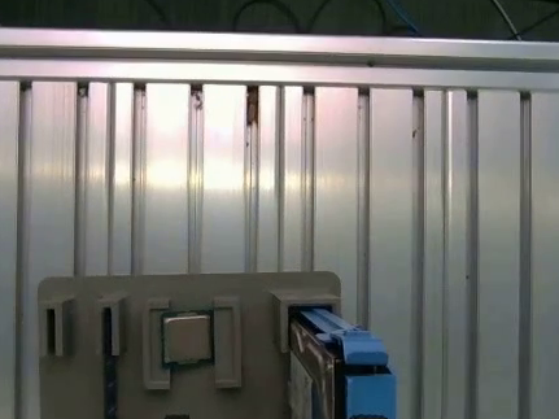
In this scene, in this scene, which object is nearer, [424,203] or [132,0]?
[424,203]

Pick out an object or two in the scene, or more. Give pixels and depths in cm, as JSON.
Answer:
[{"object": "small square silver chip", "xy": [188, 337], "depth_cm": 33.6}, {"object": "disk", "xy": [344, 378], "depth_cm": 20.5}]

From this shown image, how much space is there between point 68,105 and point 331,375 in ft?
0.868

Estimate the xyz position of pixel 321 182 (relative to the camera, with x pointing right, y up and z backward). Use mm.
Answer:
(29, 19, -373)

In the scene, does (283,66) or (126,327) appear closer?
(126,327)

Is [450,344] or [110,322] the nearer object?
[110,322]

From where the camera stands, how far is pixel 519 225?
389 mm

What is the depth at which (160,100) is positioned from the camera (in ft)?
1.192

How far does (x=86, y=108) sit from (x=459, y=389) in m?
0.336

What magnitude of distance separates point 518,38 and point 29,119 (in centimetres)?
129.3

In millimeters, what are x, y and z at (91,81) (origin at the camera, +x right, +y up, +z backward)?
(-134, 91, -361)

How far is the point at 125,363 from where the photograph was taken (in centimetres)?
33.7

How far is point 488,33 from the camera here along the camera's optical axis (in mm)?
1325

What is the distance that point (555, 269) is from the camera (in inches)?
15.36

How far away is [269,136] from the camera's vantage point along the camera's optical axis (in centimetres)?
37.1

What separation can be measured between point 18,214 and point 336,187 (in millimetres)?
226

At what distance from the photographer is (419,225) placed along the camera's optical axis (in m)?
0.383

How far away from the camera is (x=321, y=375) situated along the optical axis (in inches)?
8.83
